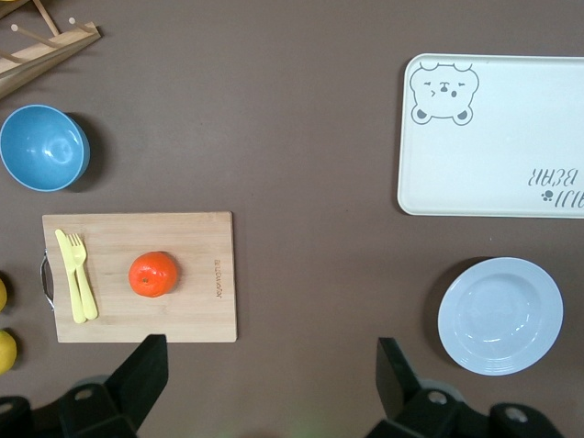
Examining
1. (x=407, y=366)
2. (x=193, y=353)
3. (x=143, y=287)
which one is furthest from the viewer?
(x=193, y=353)

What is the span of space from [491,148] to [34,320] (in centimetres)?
88.1

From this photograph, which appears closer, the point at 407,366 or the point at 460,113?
the point at 407,366

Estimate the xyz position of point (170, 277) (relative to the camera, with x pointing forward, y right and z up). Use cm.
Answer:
(59.4, -20.3, -9.8)

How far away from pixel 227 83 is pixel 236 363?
50.3cm

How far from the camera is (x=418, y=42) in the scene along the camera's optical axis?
0.58m

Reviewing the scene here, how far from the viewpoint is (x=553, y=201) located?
2.026ft

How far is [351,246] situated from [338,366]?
233 mm

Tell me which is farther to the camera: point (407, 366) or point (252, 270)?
point (252, 270)

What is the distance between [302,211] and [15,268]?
53.3cm

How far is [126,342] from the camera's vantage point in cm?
65.0

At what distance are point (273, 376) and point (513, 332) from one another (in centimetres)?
45.4

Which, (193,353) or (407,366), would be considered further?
(193,353)

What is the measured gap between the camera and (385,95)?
1.955ft

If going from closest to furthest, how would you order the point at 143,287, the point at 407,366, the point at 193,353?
the point at 407,366
the point at 143,287
the point at 193,353

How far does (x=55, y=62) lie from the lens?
0.59 meters

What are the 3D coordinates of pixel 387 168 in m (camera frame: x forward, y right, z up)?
(0.613, 0.166, 0.087)

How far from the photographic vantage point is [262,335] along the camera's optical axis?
2.159 ft

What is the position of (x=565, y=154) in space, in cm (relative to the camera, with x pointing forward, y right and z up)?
(60.5, 47.1, 11.1)

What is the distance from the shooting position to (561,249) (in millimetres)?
632

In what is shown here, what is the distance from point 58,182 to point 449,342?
72.8 centimetres

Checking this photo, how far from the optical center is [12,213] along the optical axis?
0.63m

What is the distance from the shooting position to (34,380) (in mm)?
678
